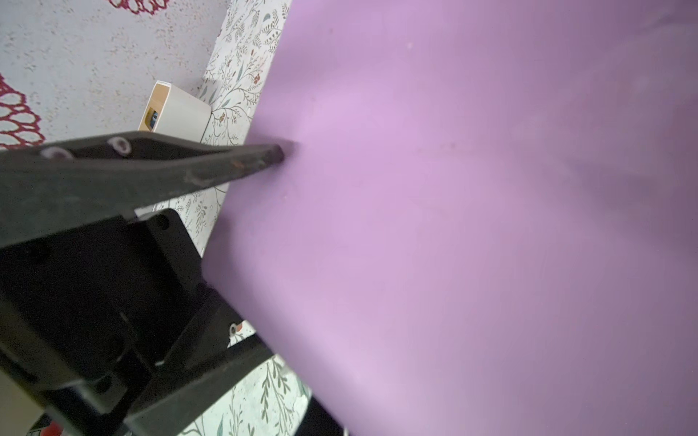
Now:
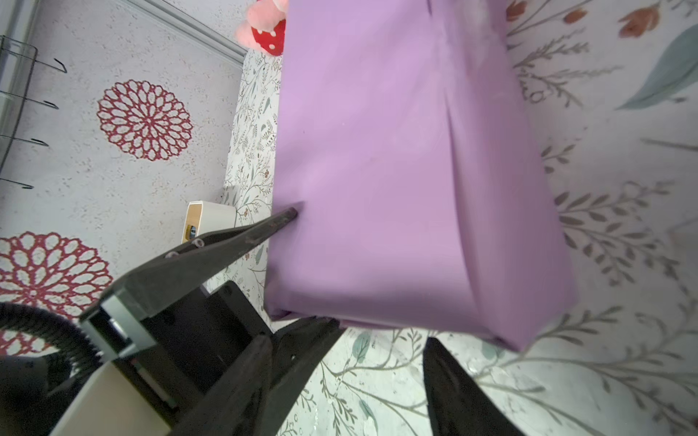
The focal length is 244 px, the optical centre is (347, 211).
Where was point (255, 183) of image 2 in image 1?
[240, 86]
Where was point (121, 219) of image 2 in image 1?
[63, 69]
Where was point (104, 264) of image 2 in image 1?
[34, 117]
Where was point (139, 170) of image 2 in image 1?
[95, 13]
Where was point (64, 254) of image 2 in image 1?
out of view
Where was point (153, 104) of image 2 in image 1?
out of view
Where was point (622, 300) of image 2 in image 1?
out of view
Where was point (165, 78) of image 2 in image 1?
out of view
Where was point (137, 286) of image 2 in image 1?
moved
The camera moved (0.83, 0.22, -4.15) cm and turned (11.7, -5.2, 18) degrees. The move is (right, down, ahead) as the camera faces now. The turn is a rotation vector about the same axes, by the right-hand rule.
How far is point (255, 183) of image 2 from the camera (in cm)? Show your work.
Same point in image 1: (240, 86)
Lens distortion: small, but non-square pixels can throw off triangulation
Depth ≈ 42.0 cm
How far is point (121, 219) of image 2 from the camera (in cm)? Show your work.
Same point in image 1: (63, 69)
Lens distortion: small, but non-square pixels can throw off triangulation
Depth ≈ 52.7 cm
